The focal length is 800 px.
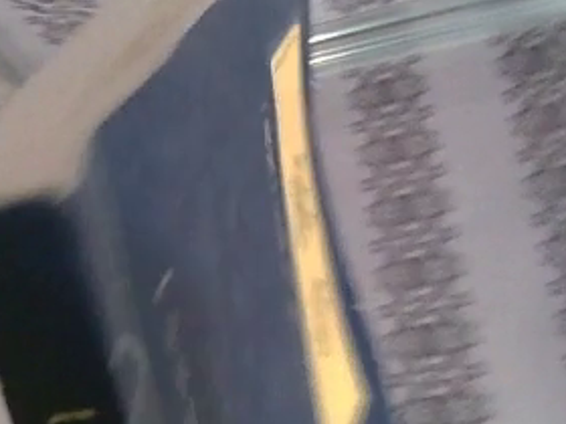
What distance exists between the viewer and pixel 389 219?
72.9 cm

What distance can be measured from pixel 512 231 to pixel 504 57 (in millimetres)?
167

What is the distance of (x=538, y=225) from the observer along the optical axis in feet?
2.278

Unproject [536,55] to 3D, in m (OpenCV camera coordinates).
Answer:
(0.224, -0.140, 0.749)

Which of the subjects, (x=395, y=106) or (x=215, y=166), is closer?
(x=215, y=166)

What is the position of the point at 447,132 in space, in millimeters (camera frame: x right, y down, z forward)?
(146, -72, 744)

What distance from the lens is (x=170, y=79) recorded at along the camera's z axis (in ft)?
0.268

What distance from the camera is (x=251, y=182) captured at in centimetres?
11.5

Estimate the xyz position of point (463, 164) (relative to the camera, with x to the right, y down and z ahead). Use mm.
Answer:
(157, -42, 730)

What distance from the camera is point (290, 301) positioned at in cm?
14.0

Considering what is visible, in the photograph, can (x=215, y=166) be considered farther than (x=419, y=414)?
No

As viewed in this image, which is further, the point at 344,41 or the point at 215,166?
the point at 344,41

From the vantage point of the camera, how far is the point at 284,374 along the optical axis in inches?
5.19

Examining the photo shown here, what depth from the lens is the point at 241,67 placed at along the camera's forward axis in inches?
4.36

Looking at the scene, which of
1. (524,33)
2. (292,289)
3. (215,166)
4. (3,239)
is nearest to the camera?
(3,239)

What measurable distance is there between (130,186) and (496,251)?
25.79 inches

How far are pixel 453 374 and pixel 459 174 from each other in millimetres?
176

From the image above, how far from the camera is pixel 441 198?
72.4 cm

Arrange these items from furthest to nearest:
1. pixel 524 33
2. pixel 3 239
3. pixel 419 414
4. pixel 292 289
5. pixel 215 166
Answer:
pixel 524 33 > pixel 419 414 > pixel 292 289 > pixel 215 166 > pixel 3 239

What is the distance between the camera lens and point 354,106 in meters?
0.777

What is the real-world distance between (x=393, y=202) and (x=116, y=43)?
661 mm

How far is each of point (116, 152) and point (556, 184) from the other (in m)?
0.681

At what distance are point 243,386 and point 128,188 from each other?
0.046 m
